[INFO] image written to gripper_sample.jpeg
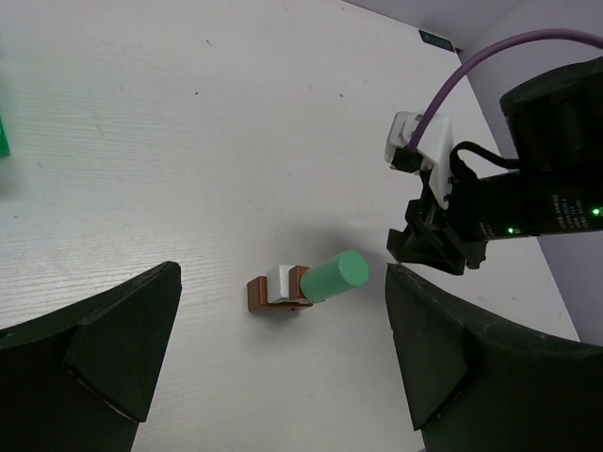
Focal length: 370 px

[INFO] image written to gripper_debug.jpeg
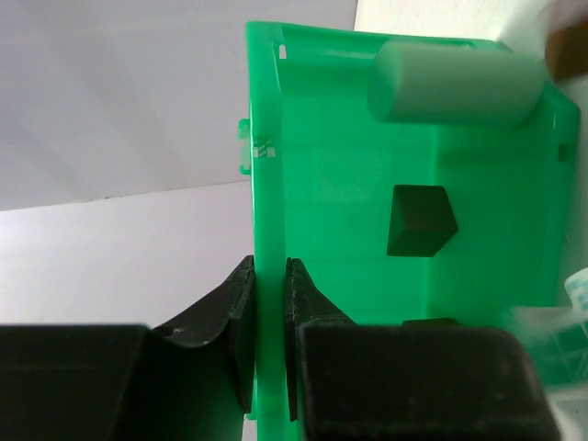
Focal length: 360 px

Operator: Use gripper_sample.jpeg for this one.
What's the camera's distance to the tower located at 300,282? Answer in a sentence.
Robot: The distance from the camera to the tower located at 300,282 is 32.4cm.
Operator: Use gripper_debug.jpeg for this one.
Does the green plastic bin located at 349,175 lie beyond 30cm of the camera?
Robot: No.
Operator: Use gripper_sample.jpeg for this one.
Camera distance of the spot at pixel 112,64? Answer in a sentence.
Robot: The camera sees the spot at pixel 112,64 at a depth of 39.4cm.
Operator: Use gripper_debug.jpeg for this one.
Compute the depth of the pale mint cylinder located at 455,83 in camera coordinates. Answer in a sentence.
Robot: The photo places the pale mint cylinder located at 455,83 at a depth of 13.9cm.
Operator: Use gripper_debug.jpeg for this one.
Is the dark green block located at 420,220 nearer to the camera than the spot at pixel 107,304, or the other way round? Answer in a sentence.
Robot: Of the spot at pixel 107,304 and the dark green block located at 420,220, the shallower in depth is the dark green block located at 420,220.
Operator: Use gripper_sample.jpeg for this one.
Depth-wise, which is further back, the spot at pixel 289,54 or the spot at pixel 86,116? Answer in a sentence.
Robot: From the camera's viewpoint, the farther of the spot at pixel 289,54 and the spot at pixel 86,116 is the spot at pixel 289,54.
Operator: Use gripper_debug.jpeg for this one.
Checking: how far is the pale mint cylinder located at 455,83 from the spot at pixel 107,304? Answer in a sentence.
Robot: The straight-line distance between the pale mint cylinder located at 455,83 and the spot at pixel 107,304 is 72.2cm.
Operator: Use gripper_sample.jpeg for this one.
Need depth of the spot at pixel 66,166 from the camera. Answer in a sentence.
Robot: The photo places the spot at pixel 66,166 at a depth of 33.6cm.
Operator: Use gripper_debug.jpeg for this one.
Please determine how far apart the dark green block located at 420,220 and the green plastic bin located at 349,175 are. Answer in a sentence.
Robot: Taking depth into account, the dark green block located at 420,220 and the green plastic bin located at 349,175 are 4.7cm apart.
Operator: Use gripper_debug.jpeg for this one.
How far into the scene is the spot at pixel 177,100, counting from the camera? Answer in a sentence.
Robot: The photo places the spot at pixel 177,100 at a depth of 54.4cm.
